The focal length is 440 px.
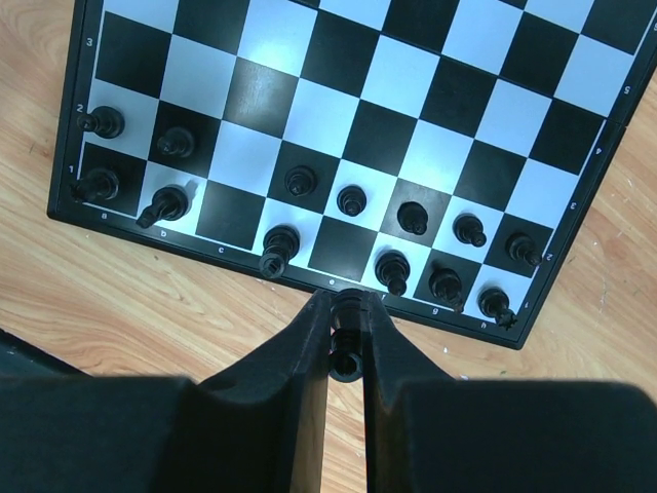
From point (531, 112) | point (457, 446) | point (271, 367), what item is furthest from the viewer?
point (531, 112)

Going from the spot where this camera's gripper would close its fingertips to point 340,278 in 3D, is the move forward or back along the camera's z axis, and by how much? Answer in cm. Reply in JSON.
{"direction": "forward", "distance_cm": 10.1}

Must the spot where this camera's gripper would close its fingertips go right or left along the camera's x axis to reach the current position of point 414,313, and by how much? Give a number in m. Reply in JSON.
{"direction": "right", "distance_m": 0.044}

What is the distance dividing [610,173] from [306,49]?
7.29 inches

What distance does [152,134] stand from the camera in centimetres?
23.0

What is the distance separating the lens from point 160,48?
218 millimetres

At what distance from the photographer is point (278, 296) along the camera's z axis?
0.898 feet

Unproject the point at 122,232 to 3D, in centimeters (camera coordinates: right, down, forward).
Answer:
(-11.0, -0.7, 24.6)

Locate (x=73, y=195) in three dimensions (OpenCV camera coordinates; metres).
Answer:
(-0.130, -0.026, 0.237)

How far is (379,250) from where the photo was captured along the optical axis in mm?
245

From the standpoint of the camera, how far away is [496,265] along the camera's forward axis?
9.67 inches

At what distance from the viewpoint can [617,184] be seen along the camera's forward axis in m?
0.246

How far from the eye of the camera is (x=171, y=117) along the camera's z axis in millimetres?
227

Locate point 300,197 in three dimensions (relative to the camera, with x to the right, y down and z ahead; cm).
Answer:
(-1.4, -2.6, 23.7)

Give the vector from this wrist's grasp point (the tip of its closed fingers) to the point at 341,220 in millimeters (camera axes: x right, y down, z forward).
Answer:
(1, -33, 91)

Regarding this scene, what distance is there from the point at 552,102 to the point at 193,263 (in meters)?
0.219

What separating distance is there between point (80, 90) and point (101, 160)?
3.4cm

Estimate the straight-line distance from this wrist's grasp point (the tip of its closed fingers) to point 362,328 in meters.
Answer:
0.040

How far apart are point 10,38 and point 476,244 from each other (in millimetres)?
259

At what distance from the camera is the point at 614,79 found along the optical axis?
214 mm

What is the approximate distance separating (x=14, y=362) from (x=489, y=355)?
300 millimetres

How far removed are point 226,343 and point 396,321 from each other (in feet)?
0.355

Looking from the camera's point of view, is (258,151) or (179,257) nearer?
(258,151)

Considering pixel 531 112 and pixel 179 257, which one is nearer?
pixel 531 112

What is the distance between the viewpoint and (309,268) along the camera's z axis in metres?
0.249

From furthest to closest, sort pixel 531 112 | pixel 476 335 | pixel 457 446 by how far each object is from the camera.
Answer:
1. pixel 476 335
2. pixel 531 112
3. pixel 457 446

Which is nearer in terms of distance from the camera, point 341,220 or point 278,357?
point 278,357
